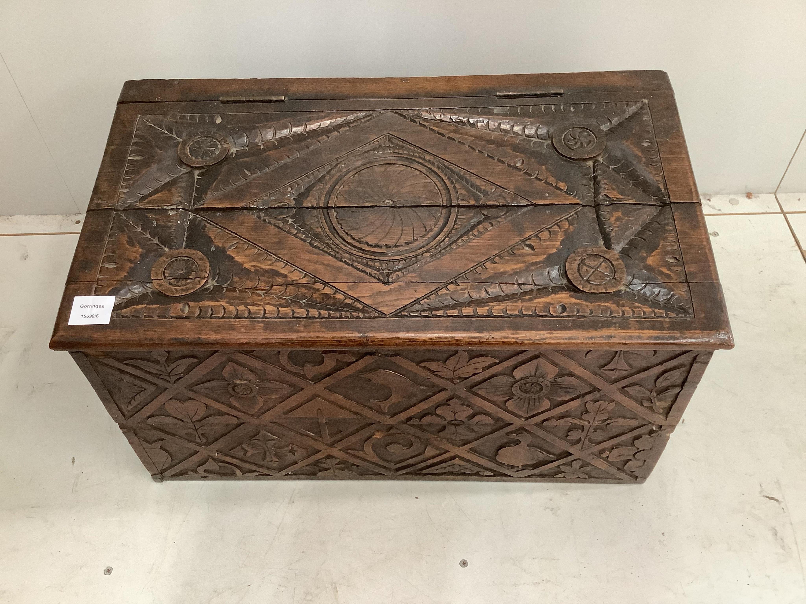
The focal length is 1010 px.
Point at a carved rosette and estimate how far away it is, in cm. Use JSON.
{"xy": [595, 270], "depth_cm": 116.2}
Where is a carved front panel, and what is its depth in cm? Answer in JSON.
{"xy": [396, 412], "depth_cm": 122.4}
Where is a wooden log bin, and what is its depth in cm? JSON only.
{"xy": [399, 279], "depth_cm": 117.4}
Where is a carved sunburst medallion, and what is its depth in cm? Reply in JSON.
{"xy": [388, 209], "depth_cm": 122.7}
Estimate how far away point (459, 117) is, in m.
1.290
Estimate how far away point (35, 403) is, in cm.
143.5
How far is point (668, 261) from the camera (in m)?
1.166
